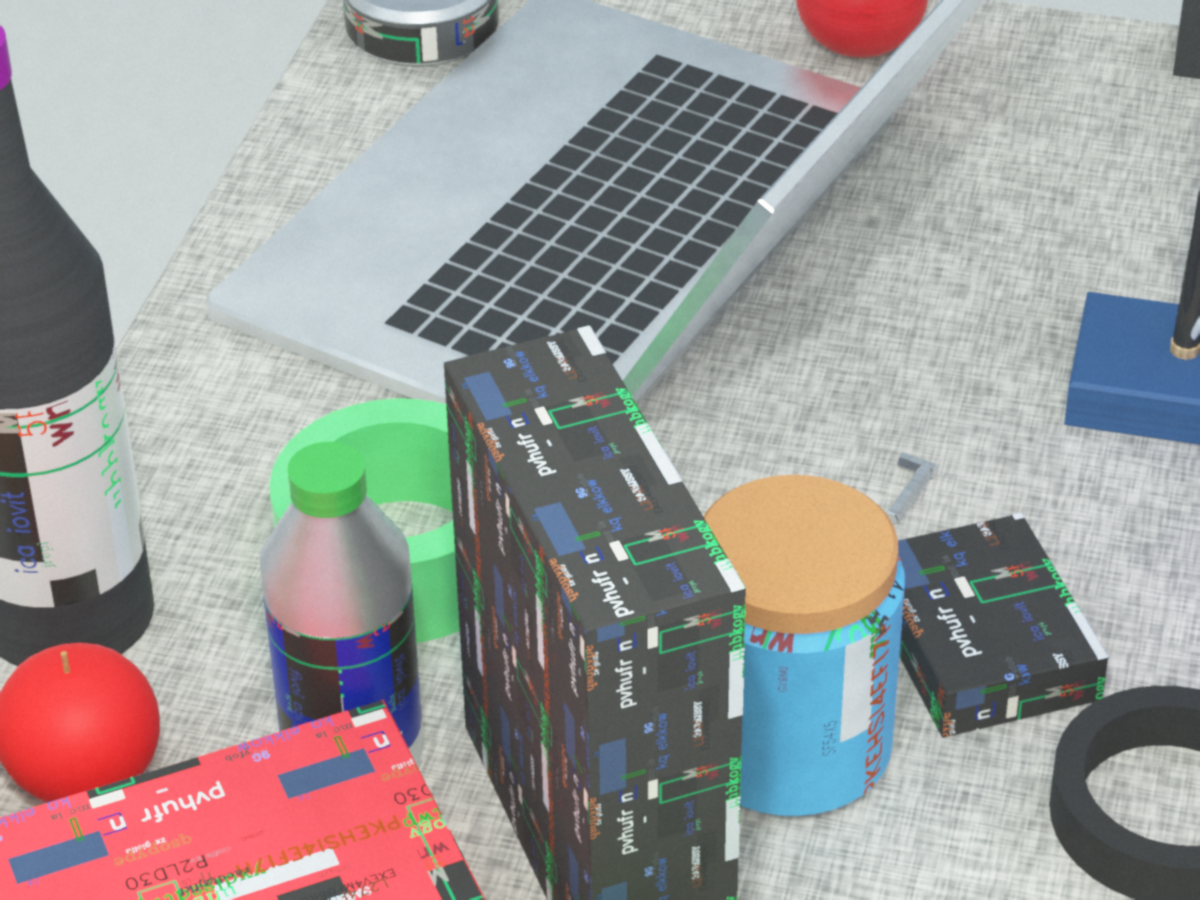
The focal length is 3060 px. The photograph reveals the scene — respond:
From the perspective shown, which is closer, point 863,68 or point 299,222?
point 299,222

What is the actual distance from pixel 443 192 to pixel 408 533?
241 millimetres

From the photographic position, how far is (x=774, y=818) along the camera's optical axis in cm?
125.1

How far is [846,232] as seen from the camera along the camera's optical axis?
5.068 feet

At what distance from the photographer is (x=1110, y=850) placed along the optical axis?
1.21m

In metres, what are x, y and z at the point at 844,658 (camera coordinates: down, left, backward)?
(0.081, -0.095, -1.189)

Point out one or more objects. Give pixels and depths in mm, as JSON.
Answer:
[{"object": "box", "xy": [593, 629], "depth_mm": 1049}, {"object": "laptop", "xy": [566, 198], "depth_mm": 1547}]

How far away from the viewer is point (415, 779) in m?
1.19

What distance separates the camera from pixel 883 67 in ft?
4.35

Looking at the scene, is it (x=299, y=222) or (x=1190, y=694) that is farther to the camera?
(x=299, y=222)

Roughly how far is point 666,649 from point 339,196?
0.55 m

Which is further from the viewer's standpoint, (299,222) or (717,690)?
(299,222)

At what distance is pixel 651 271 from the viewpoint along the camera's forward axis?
1502mm

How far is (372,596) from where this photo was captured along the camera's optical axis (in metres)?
1.19

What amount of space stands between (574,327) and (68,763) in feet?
1.21

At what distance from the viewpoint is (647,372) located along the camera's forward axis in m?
1.35

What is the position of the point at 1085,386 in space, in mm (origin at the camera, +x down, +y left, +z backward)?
(-29, -224, -1412)

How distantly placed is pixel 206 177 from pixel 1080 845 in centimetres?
181.2
